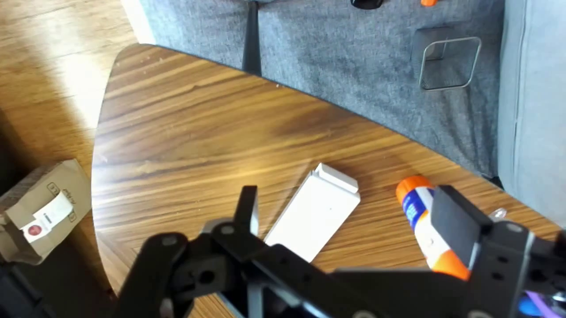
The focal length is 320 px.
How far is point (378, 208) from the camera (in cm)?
26.8
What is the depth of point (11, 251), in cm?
112.3
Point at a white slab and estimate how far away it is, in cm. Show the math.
Position in the image: (316, 211)
Endpoints: (291, 198), (337, 230)
Size in the image = sqrt((337 - 291)**2 + (230 - 198)**2) = 56 px
Actual size ~ 4.6 cm
Depth = focal length * actual size / size in the image = 320 * 4.6 / 56 = 26.3 cm
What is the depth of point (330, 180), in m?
0.242
